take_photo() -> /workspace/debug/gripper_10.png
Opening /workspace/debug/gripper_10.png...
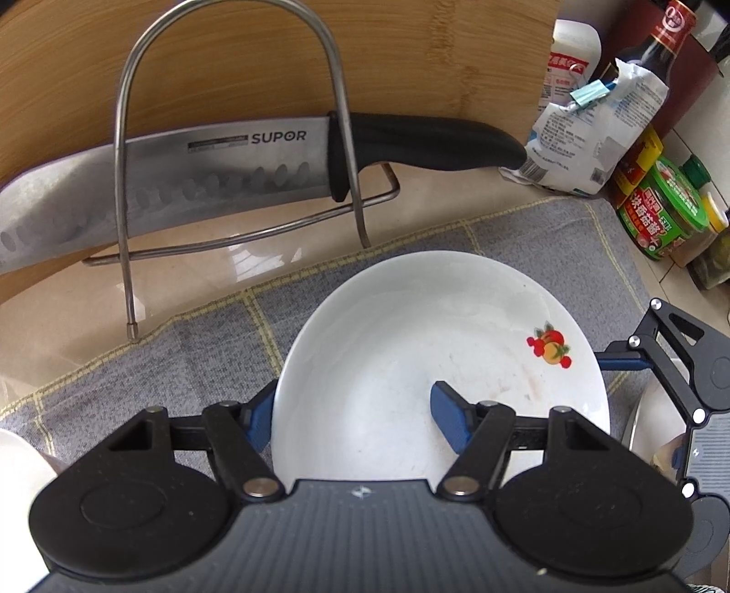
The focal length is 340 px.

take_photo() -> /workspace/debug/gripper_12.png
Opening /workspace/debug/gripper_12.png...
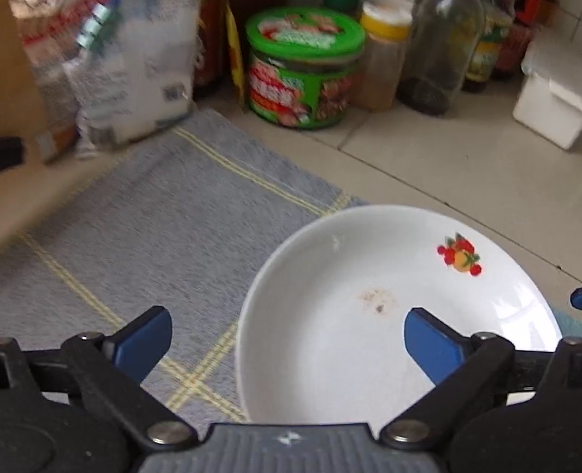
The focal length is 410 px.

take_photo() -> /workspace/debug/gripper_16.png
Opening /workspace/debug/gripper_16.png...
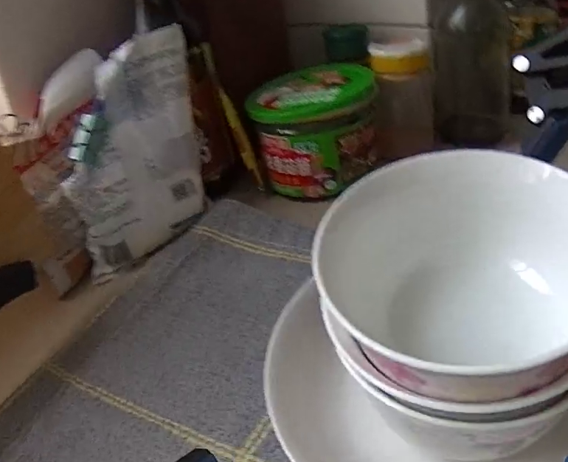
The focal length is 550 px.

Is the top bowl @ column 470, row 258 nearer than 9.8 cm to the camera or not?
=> no
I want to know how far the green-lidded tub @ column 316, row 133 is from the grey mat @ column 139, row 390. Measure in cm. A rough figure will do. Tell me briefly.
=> Estimated: 22 cm.
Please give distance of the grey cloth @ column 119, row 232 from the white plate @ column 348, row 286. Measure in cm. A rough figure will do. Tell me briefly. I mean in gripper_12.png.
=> Best guess: 16 cm.
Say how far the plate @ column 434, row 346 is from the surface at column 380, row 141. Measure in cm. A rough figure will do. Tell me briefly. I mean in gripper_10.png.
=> approx 10 cm
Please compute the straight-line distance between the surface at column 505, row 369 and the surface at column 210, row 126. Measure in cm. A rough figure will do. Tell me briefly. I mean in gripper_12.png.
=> Around 29 cm.
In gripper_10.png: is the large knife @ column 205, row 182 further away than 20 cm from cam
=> no
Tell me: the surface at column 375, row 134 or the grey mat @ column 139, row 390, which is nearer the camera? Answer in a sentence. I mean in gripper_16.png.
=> The grey mat @ column 139, row 390 is nearer.
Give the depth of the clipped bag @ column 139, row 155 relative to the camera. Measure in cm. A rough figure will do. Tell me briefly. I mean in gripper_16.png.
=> 39 cm.
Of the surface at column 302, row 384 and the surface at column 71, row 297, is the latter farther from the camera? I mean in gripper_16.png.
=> yes
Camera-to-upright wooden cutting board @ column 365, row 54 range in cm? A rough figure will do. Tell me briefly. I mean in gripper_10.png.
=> Roughly 12 cm.
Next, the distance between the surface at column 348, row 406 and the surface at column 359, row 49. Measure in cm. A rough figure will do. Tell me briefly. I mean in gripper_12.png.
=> Just about 27 cm.
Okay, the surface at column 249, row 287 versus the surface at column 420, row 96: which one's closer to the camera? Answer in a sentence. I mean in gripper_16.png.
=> That would be the surface at column 249, row 287.
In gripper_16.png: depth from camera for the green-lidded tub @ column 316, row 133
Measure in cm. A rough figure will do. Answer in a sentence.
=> I'd estimate 40 cm.
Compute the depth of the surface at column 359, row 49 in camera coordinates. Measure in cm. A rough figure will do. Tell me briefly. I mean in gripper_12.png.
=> 31 cm.
